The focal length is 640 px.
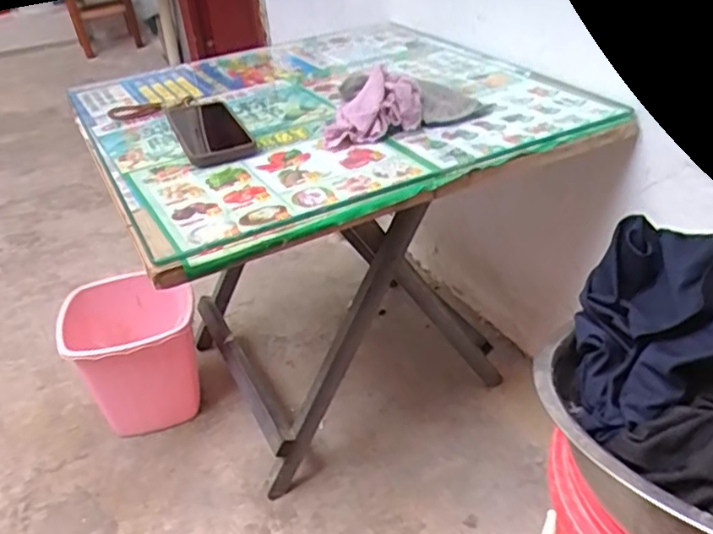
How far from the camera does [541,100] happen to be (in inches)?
32.31

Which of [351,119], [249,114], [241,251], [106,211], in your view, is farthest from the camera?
[106,211]

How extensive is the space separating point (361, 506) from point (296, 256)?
0.615 m

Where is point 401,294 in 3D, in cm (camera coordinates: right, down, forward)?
(9.0, 5.5, 127.2)

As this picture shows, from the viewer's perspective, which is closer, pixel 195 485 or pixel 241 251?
pixel 241 251

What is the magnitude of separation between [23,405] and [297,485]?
53.7 cm

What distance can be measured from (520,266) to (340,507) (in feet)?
1.624

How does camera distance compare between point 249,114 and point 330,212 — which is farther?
point 249,114

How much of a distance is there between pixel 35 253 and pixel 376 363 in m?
0.891

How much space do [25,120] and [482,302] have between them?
1559mm

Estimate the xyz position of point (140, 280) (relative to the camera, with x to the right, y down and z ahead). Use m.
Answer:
(-0.366, 0.024, 1.078)

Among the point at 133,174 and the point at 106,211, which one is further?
the point at 106,211

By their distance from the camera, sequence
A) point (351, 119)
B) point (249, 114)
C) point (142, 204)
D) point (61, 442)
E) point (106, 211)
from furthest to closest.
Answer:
point (106, 211)
point (61, 442)
point (249, 114)
point (351, 119)
point (142, 204)

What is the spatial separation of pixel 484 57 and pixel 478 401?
1.821 feet

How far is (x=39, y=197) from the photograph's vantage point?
5.392 feet

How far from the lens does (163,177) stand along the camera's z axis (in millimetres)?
714

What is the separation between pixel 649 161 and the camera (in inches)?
30.85

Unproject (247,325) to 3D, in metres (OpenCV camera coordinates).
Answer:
(-0.217, 0.117, 1.270)

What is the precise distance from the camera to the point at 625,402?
18.28 inches

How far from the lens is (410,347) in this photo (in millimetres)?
1189

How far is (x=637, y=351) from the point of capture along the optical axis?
474 mm

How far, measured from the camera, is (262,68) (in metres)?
0.997

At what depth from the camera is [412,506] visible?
0.906 m
